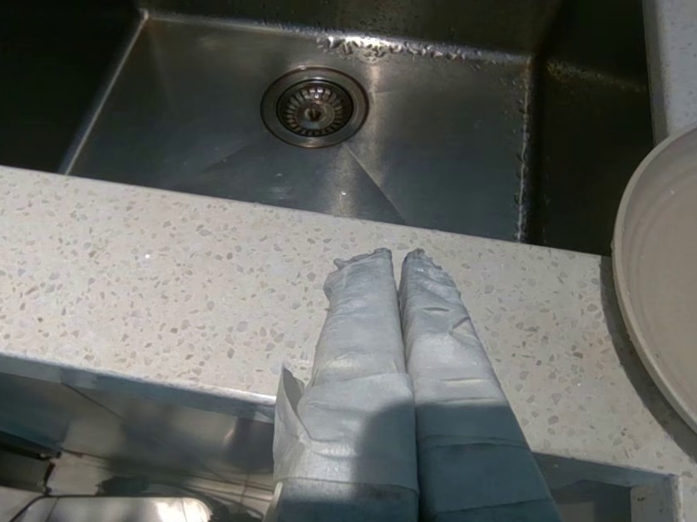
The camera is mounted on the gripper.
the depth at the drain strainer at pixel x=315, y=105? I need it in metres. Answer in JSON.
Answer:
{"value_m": 0.602}
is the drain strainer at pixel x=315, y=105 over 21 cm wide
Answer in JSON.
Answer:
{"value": false}
